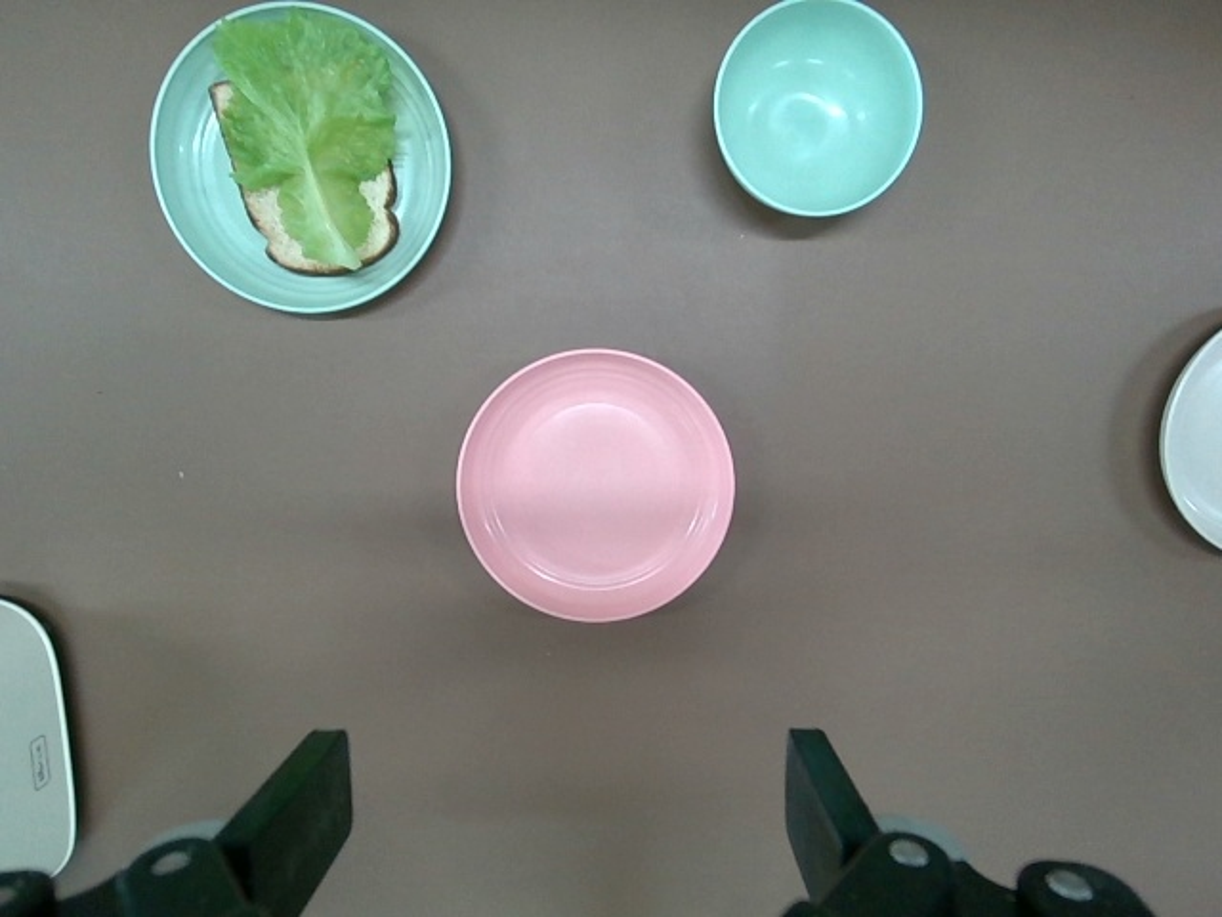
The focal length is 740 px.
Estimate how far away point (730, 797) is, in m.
0.59
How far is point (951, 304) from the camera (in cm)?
54.1
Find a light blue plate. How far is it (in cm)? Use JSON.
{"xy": [197, 191], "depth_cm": 51.2}
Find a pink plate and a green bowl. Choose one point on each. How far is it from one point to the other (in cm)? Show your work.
Pink plate: pixel (596, 467), depth ~ 55.1 cm
Green bowl: pixel (816, 94), depth ~ 50.6 cm
Gap across the image ~ 29.8 cm
Depth gap = 55.1 - 50.6 = 4.5 cm
Straight-line distance = sqrt(gap across the image**2 + depth gap**2) = sqrt(29.8**2 + 4.5**2) = 30.1 cm
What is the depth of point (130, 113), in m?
0.52
